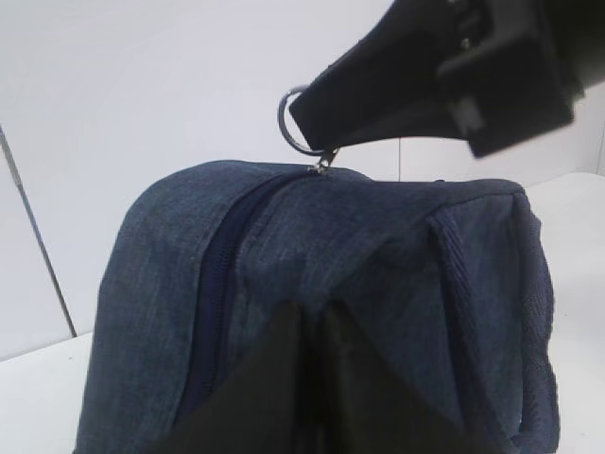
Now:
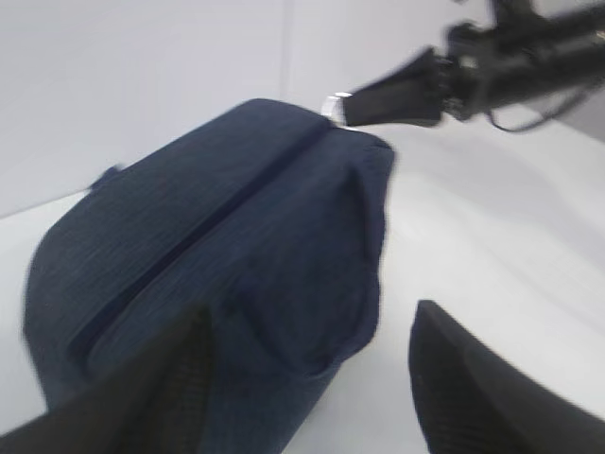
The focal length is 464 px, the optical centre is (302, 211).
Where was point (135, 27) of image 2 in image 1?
[267, 125]
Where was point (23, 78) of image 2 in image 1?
[167, 170]
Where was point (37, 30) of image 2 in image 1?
[183, 126]
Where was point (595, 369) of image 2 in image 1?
out of view
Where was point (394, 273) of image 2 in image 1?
[565, 382]
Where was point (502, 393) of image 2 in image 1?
on the gripper
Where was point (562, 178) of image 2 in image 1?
out of view
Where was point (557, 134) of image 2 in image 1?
out of view
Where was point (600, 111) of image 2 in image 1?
out of view
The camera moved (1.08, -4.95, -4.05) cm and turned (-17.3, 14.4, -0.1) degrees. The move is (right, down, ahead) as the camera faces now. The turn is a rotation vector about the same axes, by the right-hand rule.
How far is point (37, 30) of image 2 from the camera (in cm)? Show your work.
Same point in image 1: (183, 126)
Lens distortion: small
Corrected for the turn = (183, 126) rotated by (17.3, -14.4, 0.1) degrees = (23, -54)
Parallax in y = -54 - 30 = -84 px
Pixels from centre = -54 - 211 = -265 px
Depth = (focal length · move down - pixels from centre · move ahead) / parallax = (464 · (-4.95) - (-265) · (-4.05)) / (-84) = (-2296.8 - 1073.25) / (-84) = -3370.05 / (-84) = 40.1 cm
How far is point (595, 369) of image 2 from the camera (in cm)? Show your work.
Same point in image 1: out of view, so can't triangulate
Depth by eye ≈ 39.3 cm
